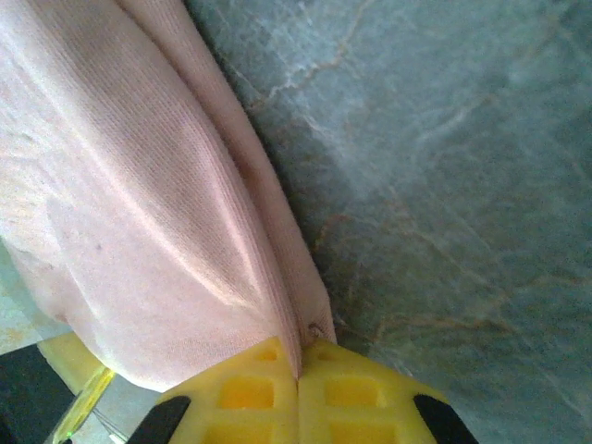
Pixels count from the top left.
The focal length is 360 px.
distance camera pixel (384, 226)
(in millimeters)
Approximately 68 millimeters.

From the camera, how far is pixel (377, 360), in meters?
Approximately 0.09 meters.

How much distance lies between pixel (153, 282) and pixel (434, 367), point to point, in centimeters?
Approximately 8 centimeters.

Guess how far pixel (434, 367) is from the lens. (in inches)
Approximately 3 inches.

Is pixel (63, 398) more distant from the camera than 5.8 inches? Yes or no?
Yes.

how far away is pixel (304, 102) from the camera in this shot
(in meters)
Approximately 0.06 meters.

